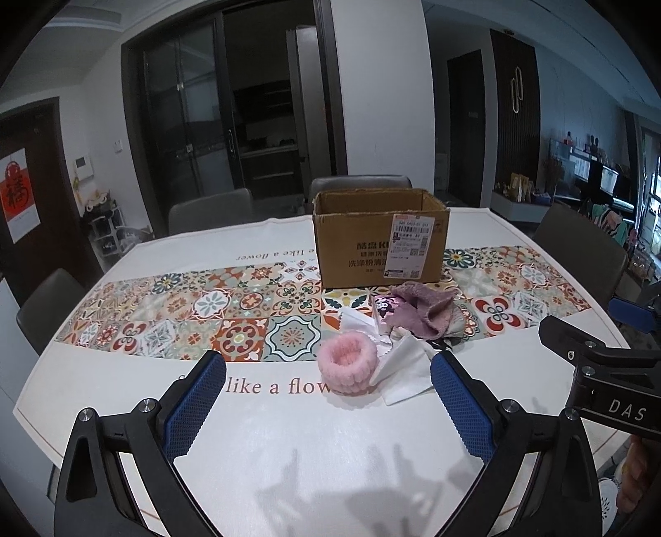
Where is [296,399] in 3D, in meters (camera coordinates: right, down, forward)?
(-0.040, 0.150, 0.296)

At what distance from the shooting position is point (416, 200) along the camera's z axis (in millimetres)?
504

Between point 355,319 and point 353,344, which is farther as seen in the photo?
point 355,319

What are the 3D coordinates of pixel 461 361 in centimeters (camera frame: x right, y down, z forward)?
(18.9, 11.4, 31.1)

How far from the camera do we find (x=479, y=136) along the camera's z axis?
2.23m

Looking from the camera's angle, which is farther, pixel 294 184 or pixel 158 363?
pixel 294 184

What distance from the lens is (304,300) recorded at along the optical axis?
460mm

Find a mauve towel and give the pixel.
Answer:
(426, 308)

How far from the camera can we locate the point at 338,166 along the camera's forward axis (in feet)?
4.82

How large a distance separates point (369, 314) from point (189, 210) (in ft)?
2.62

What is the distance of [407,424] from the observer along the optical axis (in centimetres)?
25.2

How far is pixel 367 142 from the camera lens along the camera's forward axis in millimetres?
1372

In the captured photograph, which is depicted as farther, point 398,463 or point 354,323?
point 354,323

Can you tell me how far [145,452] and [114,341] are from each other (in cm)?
54.4

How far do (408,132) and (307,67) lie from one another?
0.80 m

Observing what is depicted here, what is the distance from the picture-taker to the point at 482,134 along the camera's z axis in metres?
2.16

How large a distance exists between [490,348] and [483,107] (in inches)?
118.14

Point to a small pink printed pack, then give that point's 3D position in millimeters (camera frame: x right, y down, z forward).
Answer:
[384,312], at (85, 46, 372)

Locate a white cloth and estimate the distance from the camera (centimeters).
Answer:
(402, 374), 29.6 centimeters

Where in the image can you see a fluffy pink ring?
(347, 366)

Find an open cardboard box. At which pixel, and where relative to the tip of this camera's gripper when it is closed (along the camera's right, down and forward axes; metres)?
(378, 237), offset (0.084, -0.107, 0.279)

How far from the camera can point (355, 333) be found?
1.055 feet
